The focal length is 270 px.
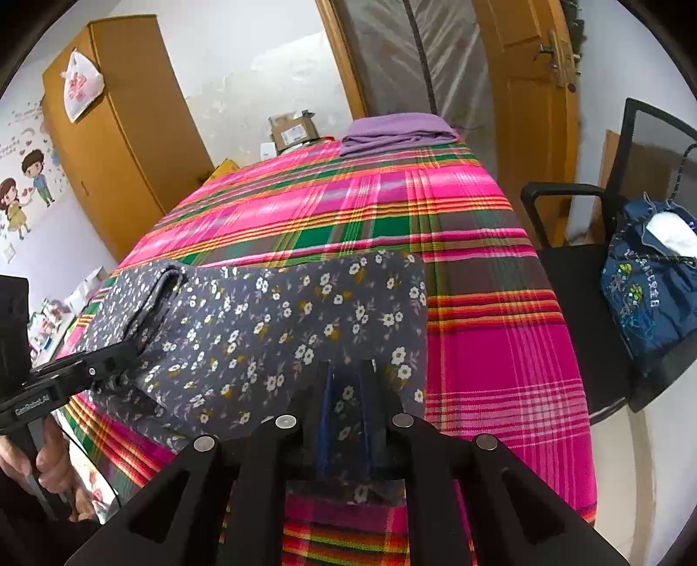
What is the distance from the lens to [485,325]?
15.1cm

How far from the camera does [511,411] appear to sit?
0.362 feet

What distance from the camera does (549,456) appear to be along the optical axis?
0.09 meters

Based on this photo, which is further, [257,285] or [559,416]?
[257,285]

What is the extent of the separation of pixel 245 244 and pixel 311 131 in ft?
4.02

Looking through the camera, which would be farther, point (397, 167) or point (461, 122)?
point (461, 122)

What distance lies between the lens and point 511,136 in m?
1.07

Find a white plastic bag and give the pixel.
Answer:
[80, 85]

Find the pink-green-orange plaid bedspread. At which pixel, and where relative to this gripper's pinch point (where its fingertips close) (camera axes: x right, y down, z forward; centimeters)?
(479,244), offset (10.8, -8.3, 7.3)

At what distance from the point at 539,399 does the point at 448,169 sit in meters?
0.31

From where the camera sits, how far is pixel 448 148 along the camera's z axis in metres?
0.40

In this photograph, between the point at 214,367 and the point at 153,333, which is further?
the point at 153,333

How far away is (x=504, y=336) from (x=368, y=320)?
8.4cm

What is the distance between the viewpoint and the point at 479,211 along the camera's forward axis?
23.5cm

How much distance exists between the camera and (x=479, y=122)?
131.6 centimetres

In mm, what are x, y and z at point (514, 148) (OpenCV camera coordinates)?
(894, -815, 1074)

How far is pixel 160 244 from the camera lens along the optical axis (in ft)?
1.47

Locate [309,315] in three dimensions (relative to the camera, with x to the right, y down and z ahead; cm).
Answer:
(-2.4, 1.0, 16.3)

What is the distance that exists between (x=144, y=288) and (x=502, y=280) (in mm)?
372

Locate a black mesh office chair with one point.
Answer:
(579, 265)
